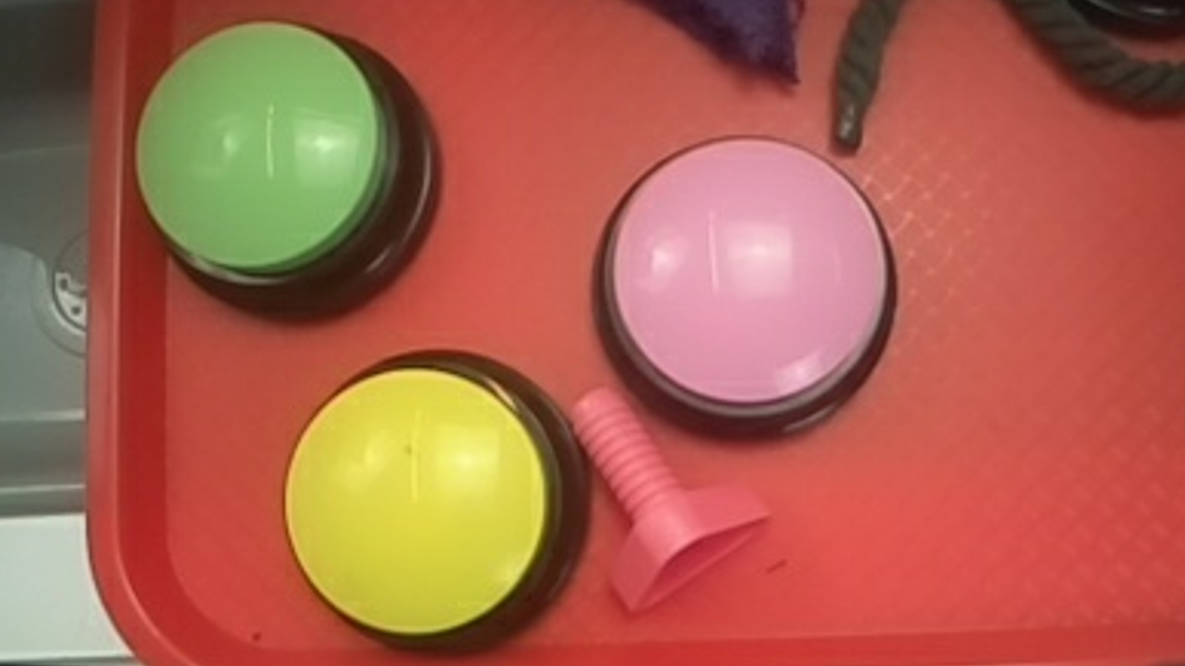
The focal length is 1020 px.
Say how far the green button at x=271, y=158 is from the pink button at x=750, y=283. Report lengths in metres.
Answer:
approx. 0.135 m
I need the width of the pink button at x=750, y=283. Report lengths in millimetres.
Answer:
approx. 81 mm
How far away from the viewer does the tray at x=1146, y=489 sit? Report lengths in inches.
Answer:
approx. 11.8 in
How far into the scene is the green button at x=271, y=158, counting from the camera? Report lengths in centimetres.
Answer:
approx. 27.2 cm
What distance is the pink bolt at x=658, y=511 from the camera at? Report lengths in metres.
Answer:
approx. 0.260 m
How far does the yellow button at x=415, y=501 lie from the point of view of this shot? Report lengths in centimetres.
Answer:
approx. 26.4 cm
